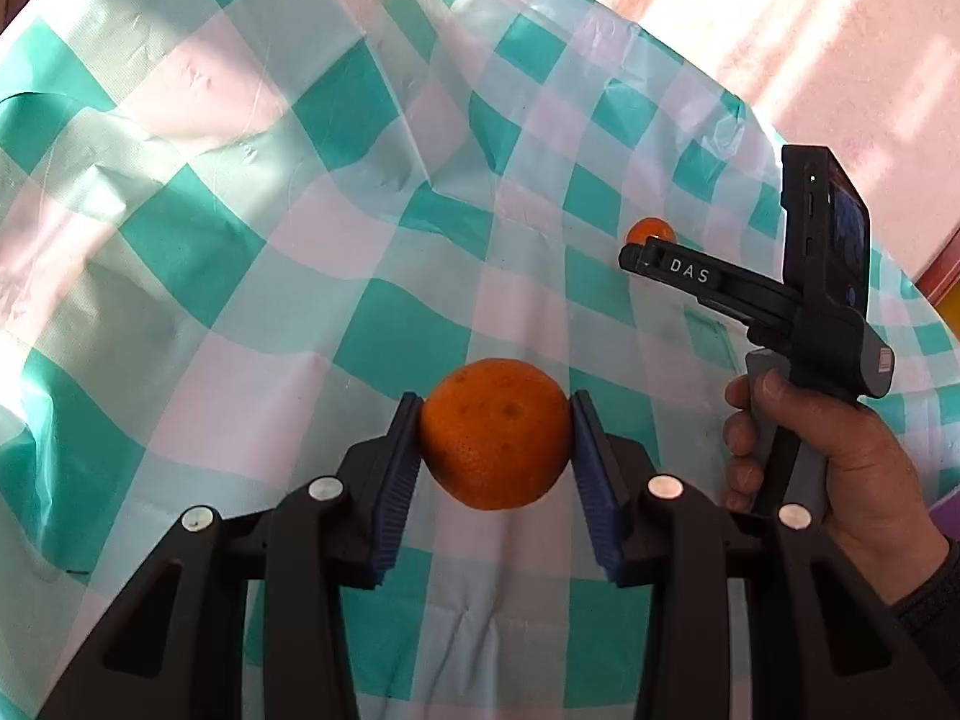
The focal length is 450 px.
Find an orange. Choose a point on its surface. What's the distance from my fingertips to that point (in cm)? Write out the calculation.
Where the fingertips would meet: pixel (497, 411), depth ≈ 13.1 cm
Orange: pixel (498, 421), depth ≈ 10.0 cm
Ahead = object depth - fingertip depth = 10.0 - 13.1 = -3.1 cm
Right of the fingertips ≈ 0.0 cm
Down from the fingertips ≈ -0.6 cm
Total distance = √(ahead² + right² + down²) = √((-3.1)² + 0.0² + (-0.6)²) = 3.2 cm
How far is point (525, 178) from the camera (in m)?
0.353
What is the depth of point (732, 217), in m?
0.444
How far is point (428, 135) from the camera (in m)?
0.264
